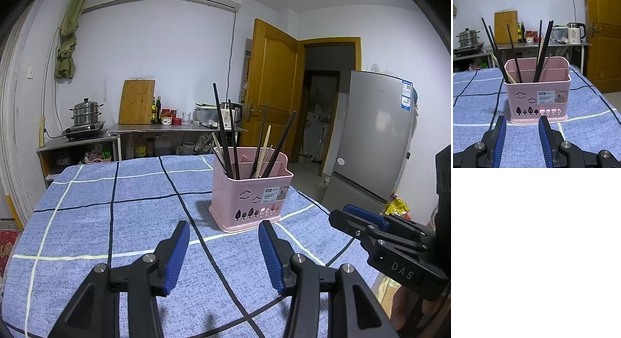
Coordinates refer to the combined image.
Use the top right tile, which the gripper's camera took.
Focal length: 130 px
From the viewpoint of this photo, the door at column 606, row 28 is 55.7 in away.
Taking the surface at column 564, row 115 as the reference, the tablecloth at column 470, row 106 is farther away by 2.7 in.
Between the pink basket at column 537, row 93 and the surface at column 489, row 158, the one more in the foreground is the surface at column 489, row 158.
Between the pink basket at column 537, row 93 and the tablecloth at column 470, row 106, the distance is 9.5 in.
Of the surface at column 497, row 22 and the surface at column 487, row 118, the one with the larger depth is the surface at column 497, row 22.
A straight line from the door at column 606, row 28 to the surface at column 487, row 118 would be 66.6 in long.
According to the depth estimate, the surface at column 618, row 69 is 66.2 in from the camera.
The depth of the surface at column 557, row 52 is 64.0 in.
